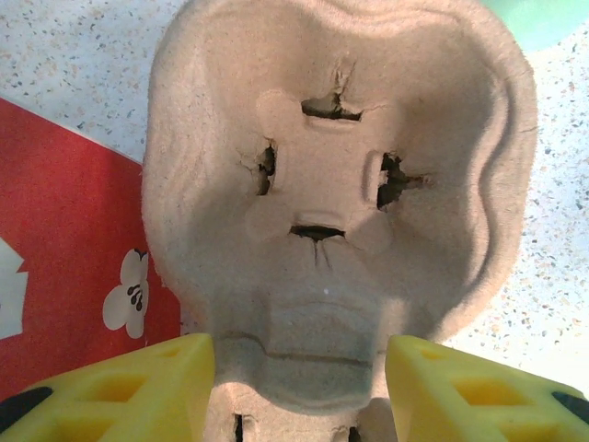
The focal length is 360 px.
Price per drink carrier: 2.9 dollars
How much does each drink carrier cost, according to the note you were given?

Each drink carrier costs 2.9 dollars.

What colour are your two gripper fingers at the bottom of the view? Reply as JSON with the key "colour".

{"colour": "yellow"}

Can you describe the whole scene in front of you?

A moulded pulp holder with four torn slits around the middle of its well fills most of the view, on a pale speckled surface. To the left is something red with white shapes on it, one like a flower, and a pale green object peeks in at the top right corner. My two gripper fingers come in from the bottom corners, on either side of the holder's narrow part.

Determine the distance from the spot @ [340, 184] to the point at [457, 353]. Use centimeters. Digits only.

7.3

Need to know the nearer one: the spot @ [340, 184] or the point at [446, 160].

point at [446, 160]

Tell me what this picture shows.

A moulded cardboard carrier with slits in its cup well sits on a speckled surface, with a gripper's fingers reaching in from the bottom.

